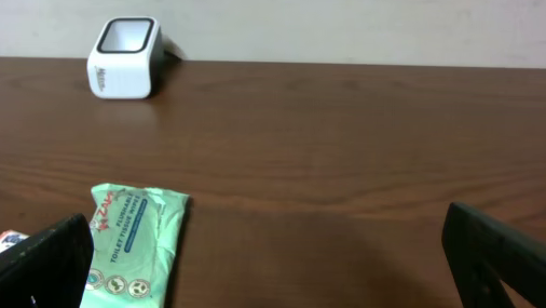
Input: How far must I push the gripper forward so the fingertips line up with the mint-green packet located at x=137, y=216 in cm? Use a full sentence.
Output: The gripper's remaining advance to be level with the mint-green packet is 13.9 cm.
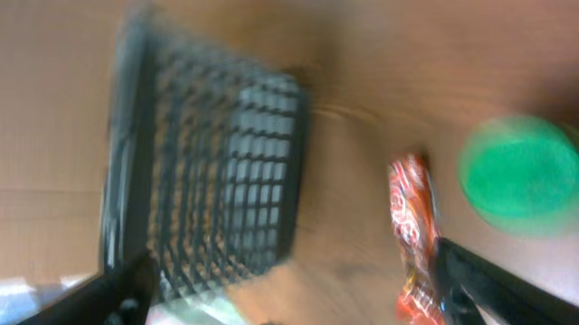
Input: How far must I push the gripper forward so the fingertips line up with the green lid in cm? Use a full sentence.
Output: The gripper's remaining advance to be level with the green lid is 9.1 cm.
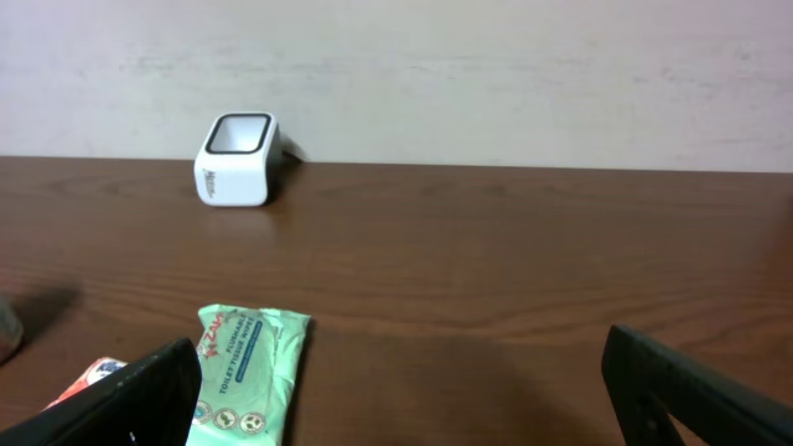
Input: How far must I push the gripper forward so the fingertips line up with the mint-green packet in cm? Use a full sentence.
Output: The gripper's remaining advance to be level with the mint-green packet is 13.3 cm.
